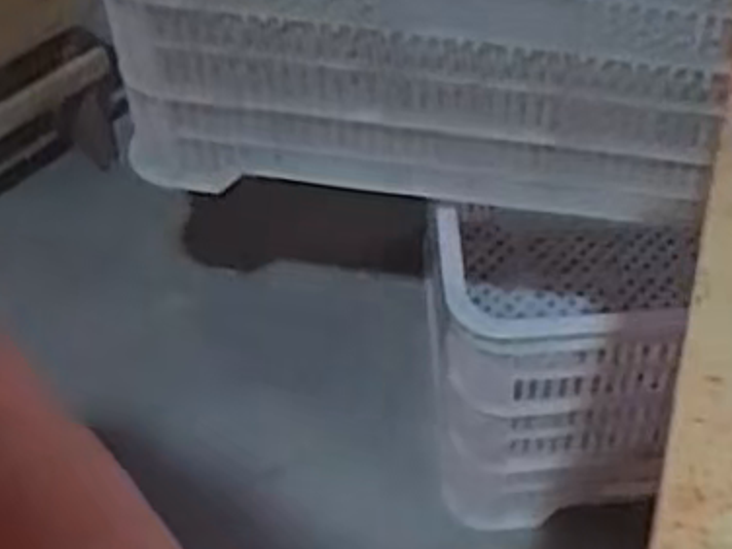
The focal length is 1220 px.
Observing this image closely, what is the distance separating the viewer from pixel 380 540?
4.097 ft

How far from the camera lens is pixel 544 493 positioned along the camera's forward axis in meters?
1.170

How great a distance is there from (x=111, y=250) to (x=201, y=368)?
0.585 feet

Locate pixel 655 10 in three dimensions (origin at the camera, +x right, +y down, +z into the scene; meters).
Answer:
(0.204, -0.187, 0.836)

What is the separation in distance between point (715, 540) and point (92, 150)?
4.096ft

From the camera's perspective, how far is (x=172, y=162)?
1.002 m

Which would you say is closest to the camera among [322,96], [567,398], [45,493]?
[45,493]

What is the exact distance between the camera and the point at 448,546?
3.959 ft

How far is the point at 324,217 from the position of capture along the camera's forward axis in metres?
1.273

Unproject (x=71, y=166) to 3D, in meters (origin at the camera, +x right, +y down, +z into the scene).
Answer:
(-0.334, -0.126, 1.456)

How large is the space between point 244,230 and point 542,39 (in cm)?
57.1

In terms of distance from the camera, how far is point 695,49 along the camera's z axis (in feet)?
2.804

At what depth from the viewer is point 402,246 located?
126.9 centimetres

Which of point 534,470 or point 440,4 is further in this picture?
point 534,470

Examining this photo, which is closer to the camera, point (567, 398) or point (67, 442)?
point (67, 442)

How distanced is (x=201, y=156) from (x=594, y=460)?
0.454 meters

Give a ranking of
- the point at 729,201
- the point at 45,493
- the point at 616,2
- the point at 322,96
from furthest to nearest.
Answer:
the point at 322,96 → the point at 616,2 → the point at 729,201 → the point at 45,493

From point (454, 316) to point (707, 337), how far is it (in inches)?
23.23

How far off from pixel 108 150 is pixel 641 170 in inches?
31.15

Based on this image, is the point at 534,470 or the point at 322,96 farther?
the point at 534,470

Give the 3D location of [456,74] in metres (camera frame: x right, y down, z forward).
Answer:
(0.068, -0.149, 0.904)

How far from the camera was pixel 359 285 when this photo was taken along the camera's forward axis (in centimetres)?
136.2

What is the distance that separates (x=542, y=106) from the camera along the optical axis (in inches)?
36.03
